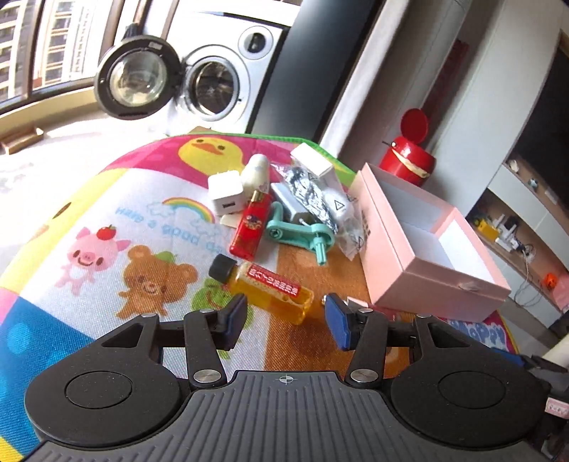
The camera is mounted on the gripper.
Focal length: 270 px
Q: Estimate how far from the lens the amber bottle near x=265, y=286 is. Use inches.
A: The amber bottle near x=265, y=286 is at a depth of 7.4 in.
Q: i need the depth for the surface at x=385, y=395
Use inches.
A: From the lens, the surface at x=385, y=395 is about 2.1 in away.
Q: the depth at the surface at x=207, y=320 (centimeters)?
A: The estimated depth of the surface at x=207, y=320 from the camera is 9.5 cm.
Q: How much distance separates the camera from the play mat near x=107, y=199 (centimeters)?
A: In this image, the depth of the play mat near x=107, y=199 is roughly 22.1 cm.
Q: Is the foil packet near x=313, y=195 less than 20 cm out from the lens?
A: No.
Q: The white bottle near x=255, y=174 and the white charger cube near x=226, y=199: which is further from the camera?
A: When the white bottle near x=255, y=174 and the white charger cube near x=226, y=199 are compared by camera distance, the farther is the white bottle.
